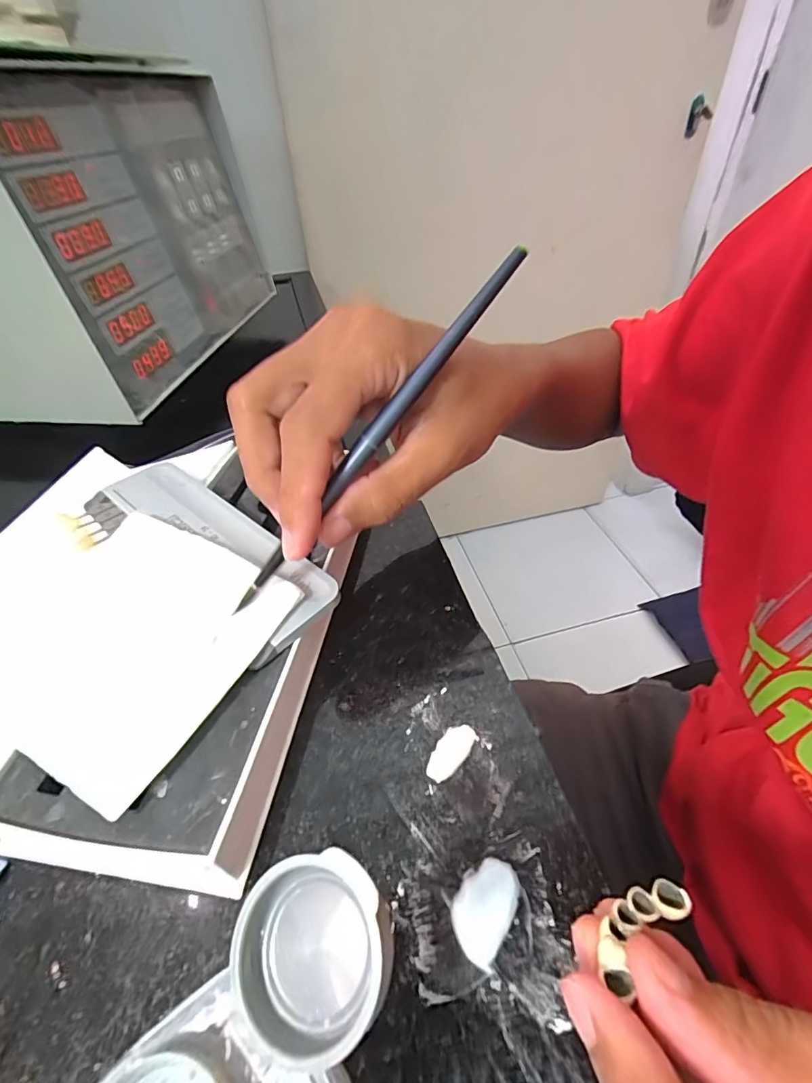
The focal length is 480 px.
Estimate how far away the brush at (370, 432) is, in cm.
17.5
